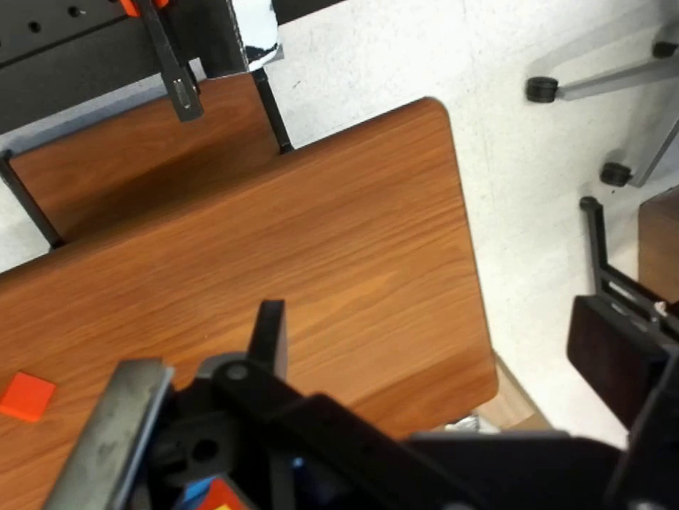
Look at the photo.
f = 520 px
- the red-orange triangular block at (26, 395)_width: 3.0 centimeters.
